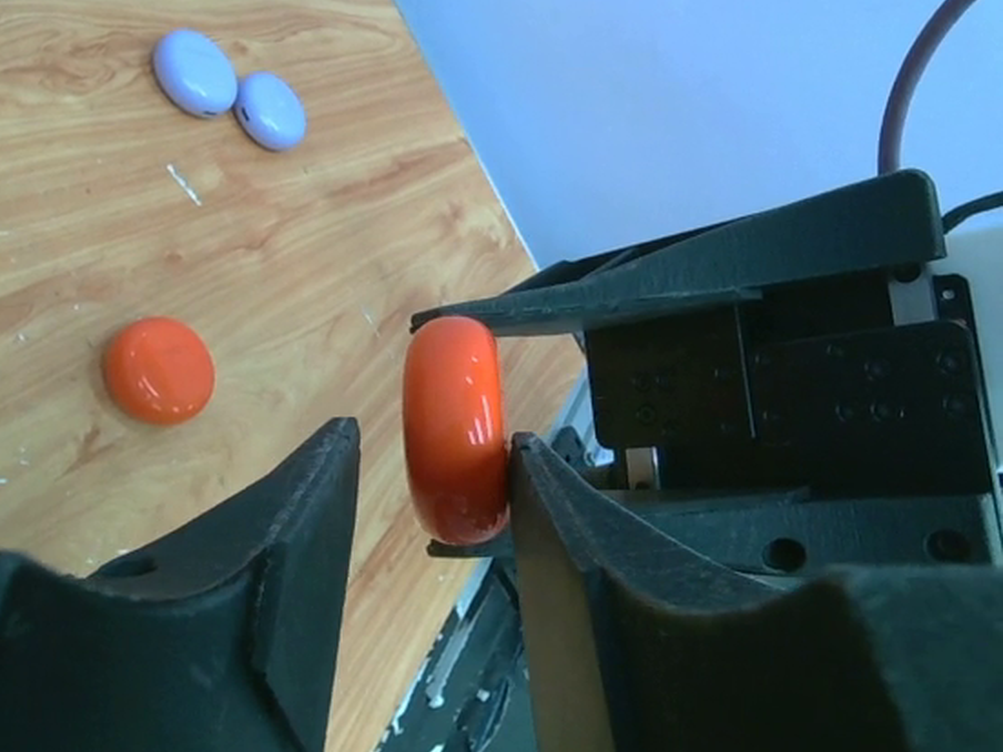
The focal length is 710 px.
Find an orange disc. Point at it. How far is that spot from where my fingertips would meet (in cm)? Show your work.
Where the fingertips would meet: pixel (428, 439), depth ≈ 14.9 cm
Orange disc: pixel (159, 366), depth ≈ 30.8 cm
Forward = object depth − fingertip depth = 30.8 − 14.9 = 15.9 cm
Right of the fingertips ≈ -11.7 cm
Down from the fingertips ≈ -1.1 cm
Total distance = √(forward² + right² + down²) = √(15.9² + (-11.7)² + (-1.1)²) = 19.8 cm
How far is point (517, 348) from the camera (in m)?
0.631
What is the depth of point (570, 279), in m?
0.220
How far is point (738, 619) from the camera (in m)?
0.038
